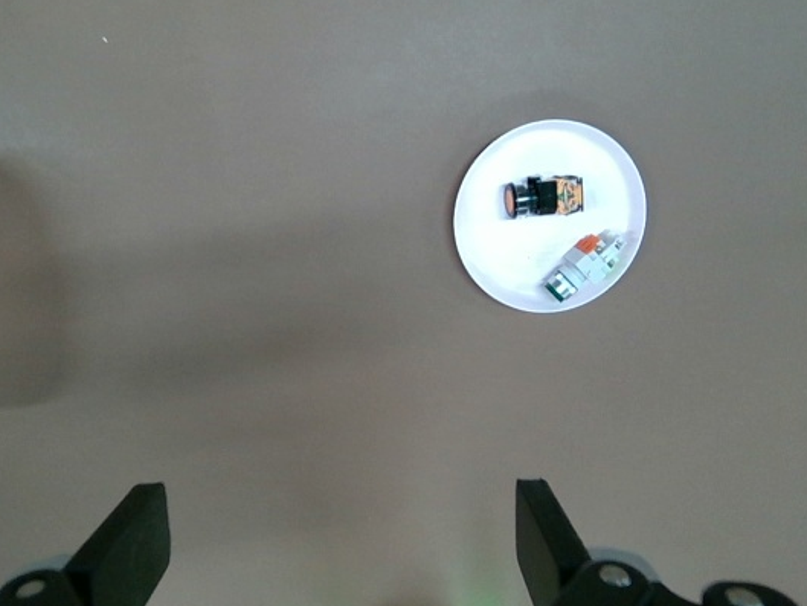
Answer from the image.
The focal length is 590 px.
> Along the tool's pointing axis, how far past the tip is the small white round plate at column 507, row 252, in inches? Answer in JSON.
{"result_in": 16.7}
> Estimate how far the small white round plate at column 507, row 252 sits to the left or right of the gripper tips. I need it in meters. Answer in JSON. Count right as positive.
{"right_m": 0.140}
